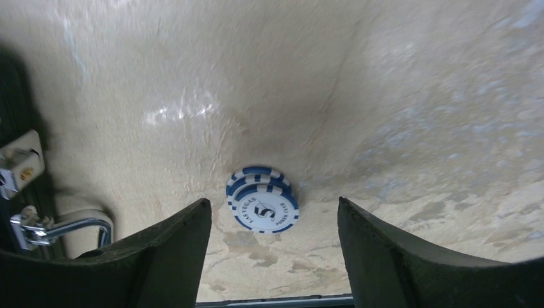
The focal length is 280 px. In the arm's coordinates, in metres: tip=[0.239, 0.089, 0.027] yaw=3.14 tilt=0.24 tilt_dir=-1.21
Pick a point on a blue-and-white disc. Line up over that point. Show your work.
Blue-and-white disc: pixel (265, 211)
Where the gripper would land: (275, 192)
Gap right in the picture ≈ -0.006 m
Gap up in the picture ≈ -0.016 m
Picture right, in the arm's axes = (cos(yaw), sin(yaw)) = (cos(3.14), sin(3.14)) = (-1.000, 0.002)
Picture up, in the arm's axes = (-sin(yaw), cos(yaw)) = (-0.002, -1.000)
Move = gap right · picture right + gap up · picture up = -0.006 · (-1.000, 0.002) + (-0.016) · (-0.002, -1.000) = (0.006, 0.016) m
Goal = tip + move = (0.239, 0.089) + (0.006, 0.016) = (0.245, 0.105) m
Length of the move = √(0.006² + 0.016²) = 0.017 m
Already lined up (within 0.02 m)? 0.017 < 0.02, so yes
